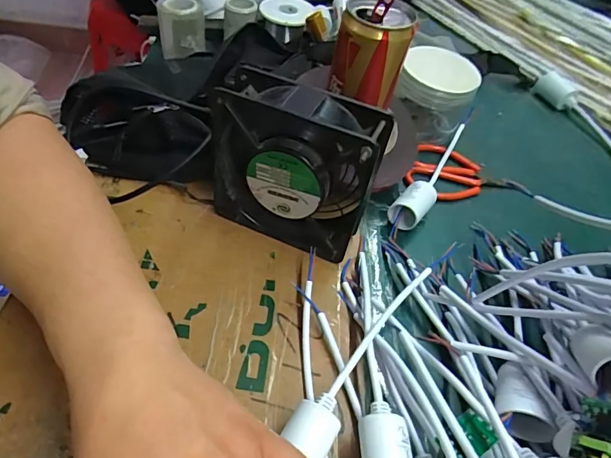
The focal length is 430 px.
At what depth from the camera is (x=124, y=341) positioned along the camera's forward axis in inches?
7.95

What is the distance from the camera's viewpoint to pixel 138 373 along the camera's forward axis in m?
0.193

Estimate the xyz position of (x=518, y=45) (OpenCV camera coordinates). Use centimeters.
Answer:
(30.5, -26.4, 68.7)

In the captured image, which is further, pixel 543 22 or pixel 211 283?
pixel 543 22

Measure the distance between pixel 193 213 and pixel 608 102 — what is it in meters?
0.534

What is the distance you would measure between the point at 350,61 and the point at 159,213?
0.201 metres

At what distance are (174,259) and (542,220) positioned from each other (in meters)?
0.326

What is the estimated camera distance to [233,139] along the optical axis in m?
0.319

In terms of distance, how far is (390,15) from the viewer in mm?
355

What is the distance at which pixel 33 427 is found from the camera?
0.237m

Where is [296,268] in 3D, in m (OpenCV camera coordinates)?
(-0.009, 0.033, 0.349)

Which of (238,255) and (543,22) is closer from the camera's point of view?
(238,255)

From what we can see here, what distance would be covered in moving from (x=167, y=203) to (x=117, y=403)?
0.222 meters

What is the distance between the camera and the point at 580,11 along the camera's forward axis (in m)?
0.747

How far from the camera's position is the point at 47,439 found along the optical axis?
23.4 centimetres

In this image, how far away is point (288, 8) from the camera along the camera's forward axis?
0.540 metres

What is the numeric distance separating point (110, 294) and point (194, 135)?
0.205 meters

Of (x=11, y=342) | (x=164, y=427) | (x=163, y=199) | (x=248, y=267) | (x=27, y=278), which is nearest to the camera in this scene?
(x=164, y=427)

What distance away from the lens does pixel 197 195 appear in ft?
1.259

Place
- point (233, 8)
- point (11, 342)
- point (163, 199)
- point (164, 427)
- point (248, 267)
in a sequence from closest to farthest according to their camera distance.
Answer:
point (164, 427) → point (11, 342) → point (248, 267) → point (163, 199) → point (233, 8)

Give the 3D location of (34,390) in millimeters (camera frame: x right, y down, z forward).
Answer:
(-172, 103, 251)

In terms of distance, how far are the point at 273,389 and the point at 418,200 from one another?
20.9cm

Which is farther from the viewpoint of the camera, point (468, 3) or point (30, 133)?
point (468, 3)
